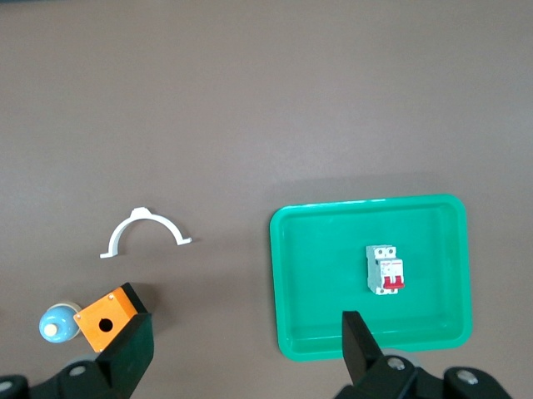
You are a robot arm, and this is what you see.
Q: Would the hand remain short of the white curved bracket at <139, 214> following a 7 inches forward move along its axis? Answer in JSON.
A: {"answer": true}
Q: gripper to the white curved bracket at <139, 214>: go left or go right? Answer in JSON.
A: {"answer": "left"}
